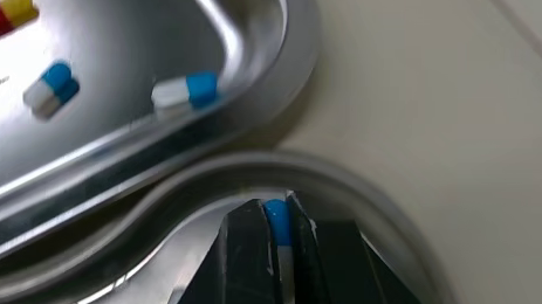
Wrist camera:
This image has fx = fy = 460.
Q1. The blue-white capsule at 57,87 length? A rough figure will do. Tell me briefly.
A1. It's 2 cm long.

